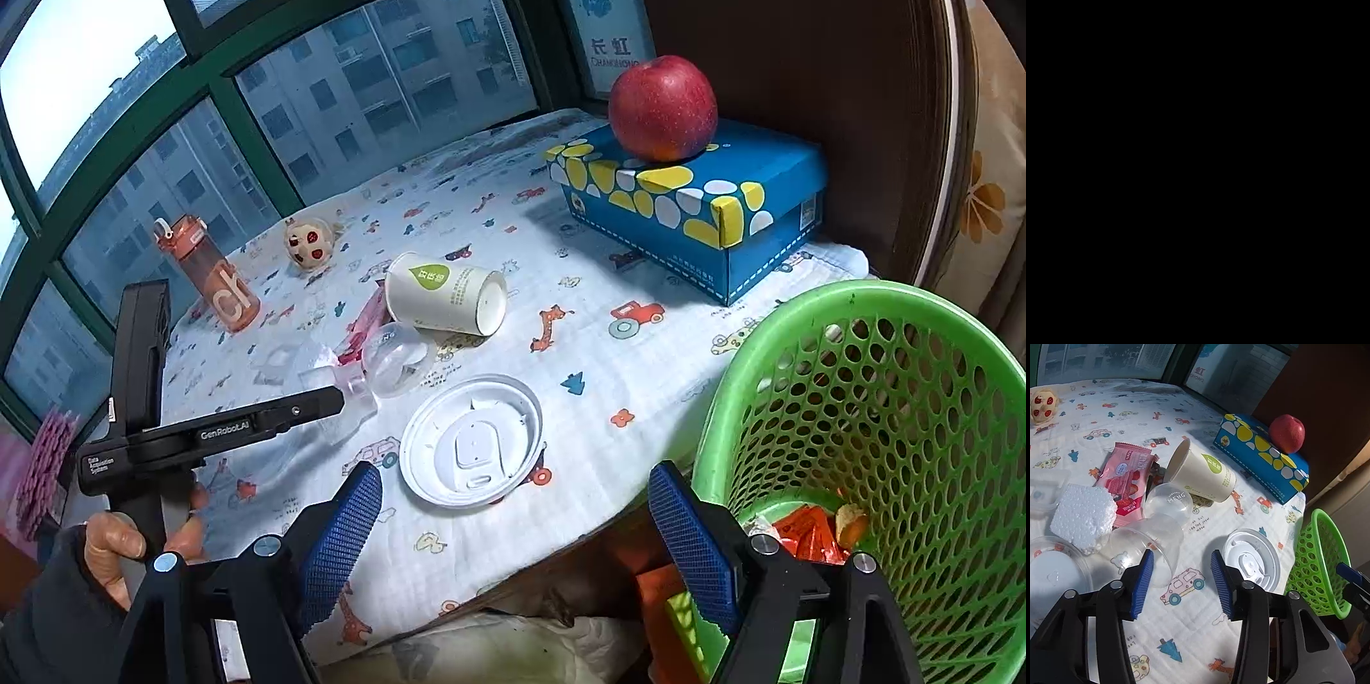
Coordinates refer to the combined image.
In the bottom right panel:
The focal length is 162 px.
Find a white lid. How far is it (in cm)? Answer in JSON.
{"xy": [1251, 560], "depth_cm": 20.0}
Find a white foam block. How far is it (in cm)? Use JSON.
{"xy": [1085, 516], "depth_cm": 13.2}
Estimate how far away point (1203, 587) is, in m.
0.164
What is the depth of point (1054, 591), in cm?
10.6
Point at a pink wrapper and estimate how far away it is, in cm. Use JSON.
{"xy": [1127, 480], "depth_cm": 19.3}
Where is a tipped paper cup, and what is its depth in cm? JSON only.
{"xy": [1202, 474], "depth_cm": 18.5}
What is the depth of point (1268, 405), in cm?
33.4
